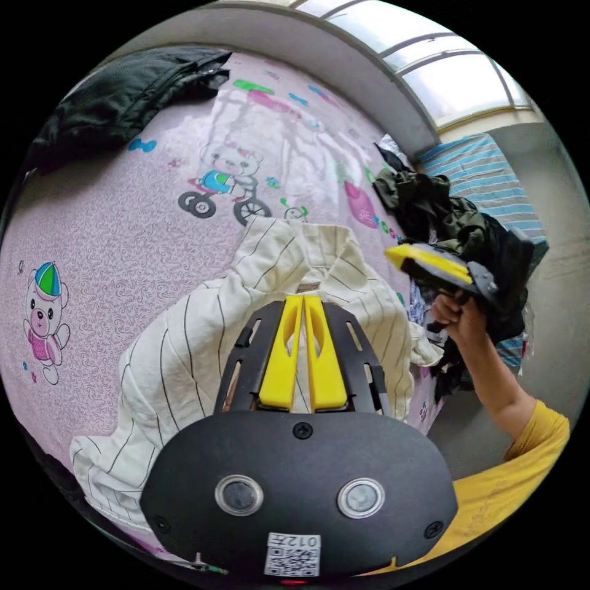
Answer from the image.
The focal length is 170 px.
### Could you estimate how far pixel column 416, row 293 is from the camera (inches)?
Approx. 16.3 in.

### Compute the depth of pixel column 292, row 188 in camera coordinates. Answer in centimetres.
Approx. 23.1 cm.

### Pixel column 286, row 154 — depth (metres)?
Approx. 0.235 m.

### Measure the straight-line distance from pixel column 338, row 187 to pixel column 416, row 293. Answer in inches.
Approx. 13.5 in.

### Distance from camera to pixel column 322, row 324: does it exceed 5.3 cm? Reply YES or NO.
YES.

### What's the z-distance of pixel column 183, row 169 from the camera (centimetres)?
Approx. 14.4 cm.

